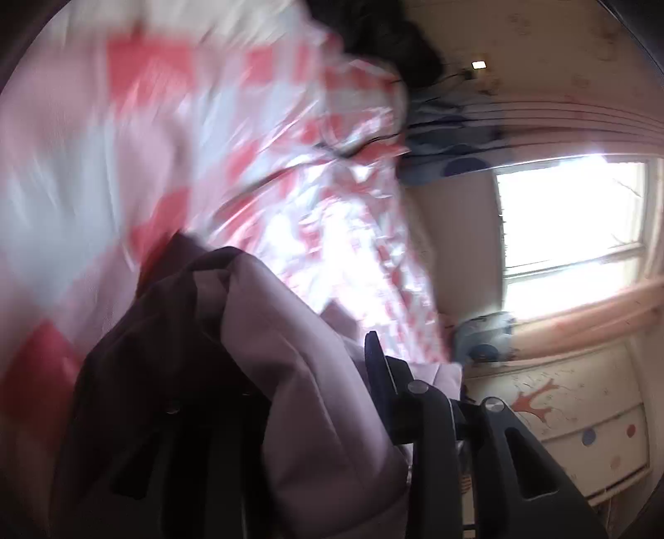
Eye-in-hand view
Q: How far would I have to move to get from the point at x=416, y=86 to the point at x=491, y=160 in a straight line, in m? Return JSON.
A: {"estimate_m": 0.371}
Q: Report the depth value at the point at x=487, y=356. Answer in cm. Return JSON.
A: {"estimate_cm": 135.8}
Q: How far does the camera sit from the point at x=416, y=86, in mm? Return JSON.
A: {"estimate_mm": 646}
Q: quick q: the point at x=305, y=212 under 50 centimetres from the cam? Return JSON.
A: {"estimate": true}
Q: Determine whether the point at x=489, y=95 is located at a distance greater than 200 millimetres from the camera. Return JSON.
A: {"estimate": true}
